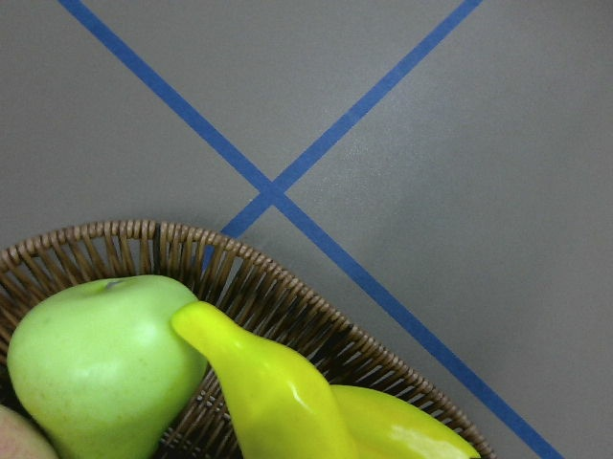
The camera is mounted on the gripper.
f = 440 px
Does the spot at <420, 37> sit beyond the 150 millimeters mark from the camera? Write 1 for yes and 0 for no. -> 1
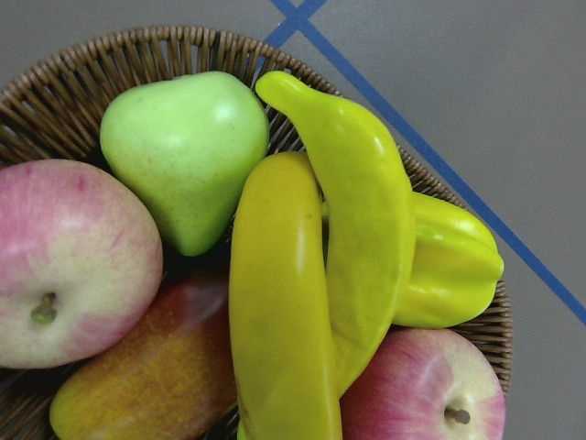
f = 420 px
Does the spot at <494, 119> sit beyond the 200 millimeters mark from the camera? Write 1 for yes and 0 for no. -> 1
